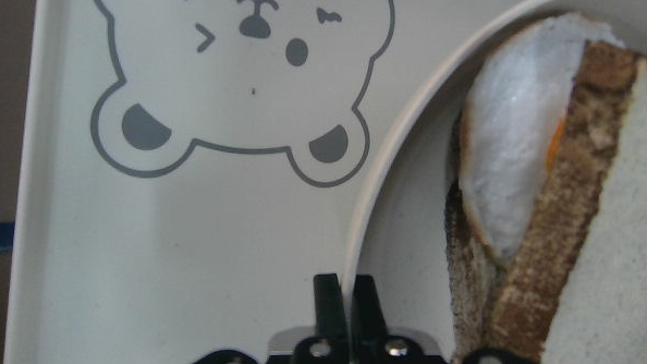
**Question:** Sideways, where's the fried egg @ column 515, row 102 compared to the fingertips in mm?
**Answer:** right: 51

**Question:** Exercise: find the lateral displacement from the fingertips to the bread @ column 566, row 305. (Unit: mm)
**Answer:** right: 71

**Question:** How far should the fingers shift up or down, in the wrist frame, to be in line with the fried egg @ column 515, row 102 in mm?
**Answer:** up: 65

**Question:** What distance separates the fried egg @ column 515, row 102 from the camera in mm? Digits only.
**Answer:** 151

